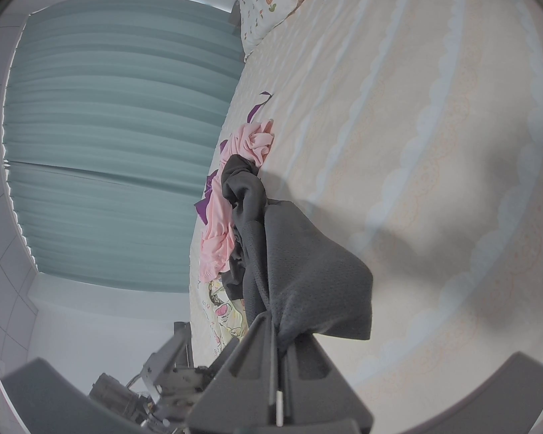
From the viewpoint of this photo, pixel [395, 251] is 0.1 m away.
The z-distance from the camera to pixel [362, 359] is 0.1 m.
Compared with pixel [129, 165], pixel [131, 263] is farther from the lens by 0.5 m.
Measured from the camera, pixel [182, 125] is 1.2 m away.
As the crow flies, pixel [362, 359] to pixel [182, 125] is 1.6 m.
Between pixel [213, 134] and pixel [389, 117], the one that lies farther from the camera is pixel [213, 134].
